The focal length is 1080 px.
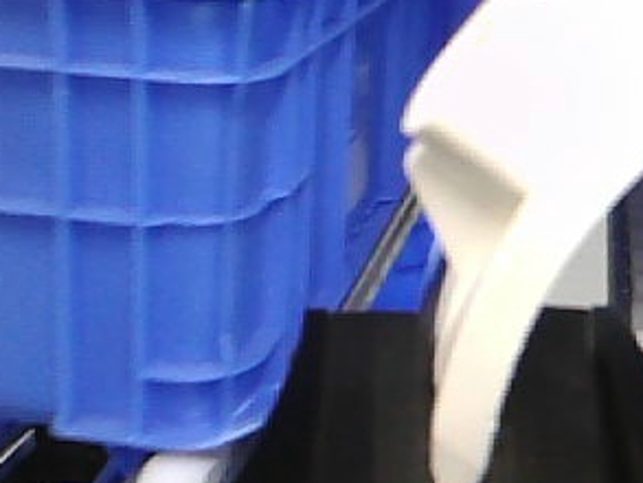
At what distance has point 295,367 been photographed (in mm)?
106

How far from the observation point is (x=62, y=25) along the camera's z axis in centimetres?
34.4

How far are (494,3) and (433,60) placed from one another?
0.643m

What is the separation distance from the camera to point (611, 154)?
9.0 centimetres

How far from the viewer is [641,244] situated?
60.3 centimetres

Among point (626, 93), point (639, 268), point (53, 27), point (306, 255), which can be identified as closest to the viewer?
point (626, 93)

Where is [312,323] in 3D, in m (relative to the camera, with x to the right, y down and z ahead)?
(-0.001, 0.008, 0.116)

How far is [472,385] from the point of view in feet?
0.317

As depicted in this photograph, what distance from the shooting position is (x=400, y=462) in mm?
92

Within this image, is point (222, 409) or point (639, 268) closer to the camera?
point (222, 409)

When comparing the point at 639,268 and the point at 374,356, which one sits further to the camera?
the point at 639,268

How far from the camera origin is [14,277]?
1.265ft

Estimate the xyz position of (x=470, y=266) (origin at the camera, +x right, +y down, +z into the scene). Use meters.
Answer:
(0.014, 0.002, 0.100)

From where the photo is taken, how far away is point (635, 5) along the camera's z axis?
0.312 ft

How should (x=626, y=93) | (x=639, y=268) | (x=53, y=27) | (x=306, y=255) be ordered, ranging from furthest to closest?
(x=639, y=268) → (x=306, y=255) → (x=53, y=27) → (x=626, y=93)

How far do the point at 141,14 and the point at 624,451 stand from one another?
0.896ft

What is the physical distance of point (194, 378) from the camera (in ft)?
1.258

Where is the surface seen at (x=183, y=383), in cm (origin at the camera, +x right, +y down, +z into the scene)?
(-4.6, 4.7, 38.8)

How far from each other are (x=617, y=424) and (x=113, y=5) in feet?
0.908

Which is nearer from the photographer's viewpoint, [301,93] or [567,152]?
[567,152]

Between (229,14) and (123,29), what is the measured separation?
0.108ft

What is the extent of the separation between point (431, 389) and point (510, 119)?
2.6 centimetres
